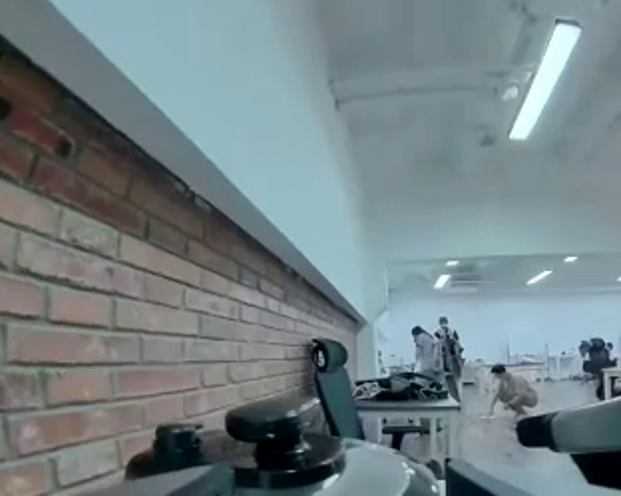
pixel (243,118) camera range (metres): 0.72
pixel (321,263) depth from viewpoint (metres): 1.31
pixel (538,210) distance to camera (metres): 2.86
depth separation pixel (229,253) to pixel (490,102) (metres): 1.43
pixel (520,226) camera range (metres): 2.87
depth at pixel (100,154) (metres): 0.47
